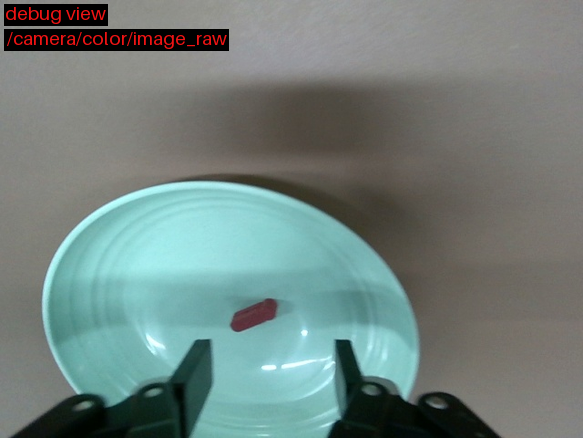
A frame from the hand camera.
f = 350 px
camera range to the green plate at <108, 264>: 18.4 centimeters
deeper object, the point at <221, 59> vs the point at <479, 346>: The point at <479, 346>
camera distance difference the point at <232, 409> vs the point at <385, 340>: 4.3 centimeters
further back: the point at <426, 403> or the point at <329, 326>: The point at <329, 326>
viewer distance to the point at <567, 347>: 20.2 centimeters
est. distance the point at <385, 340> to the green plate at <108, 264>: 15.0 centimeters
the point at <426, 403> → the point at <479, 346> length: 12.4 centimeters
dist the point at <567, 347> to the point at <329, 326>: 13.9 centimeters
